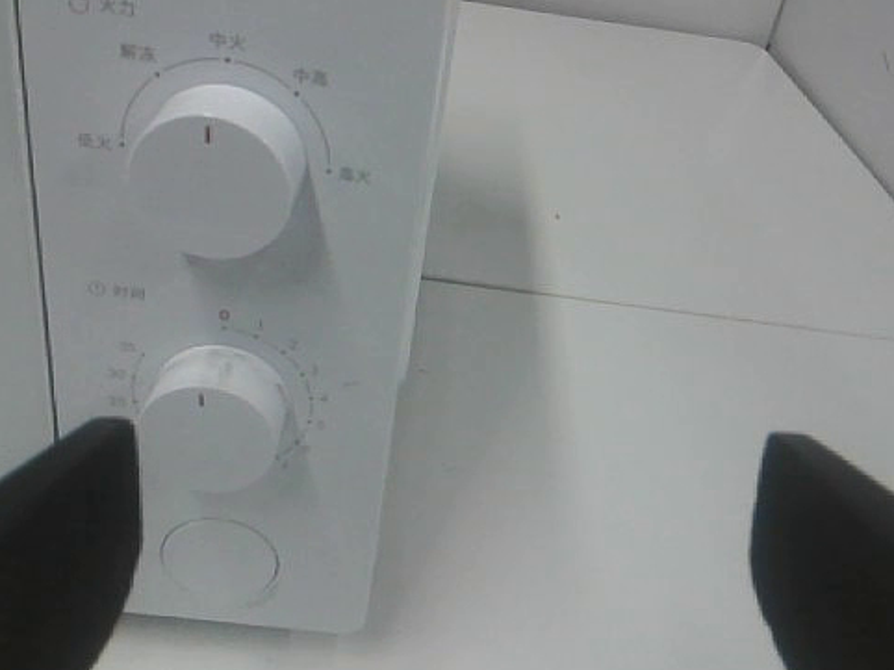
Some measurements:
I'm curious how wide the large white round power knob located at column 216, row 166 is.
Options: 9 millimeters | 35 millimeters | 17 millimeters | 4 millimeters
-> 35 millimeters
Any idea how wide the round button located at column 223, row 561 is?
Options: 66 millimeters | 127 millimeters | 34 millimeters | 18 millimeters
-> 34 millimeters
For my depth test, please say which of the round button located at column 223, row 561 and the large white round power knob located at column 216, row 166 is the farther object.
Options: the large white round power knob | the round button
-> the round button
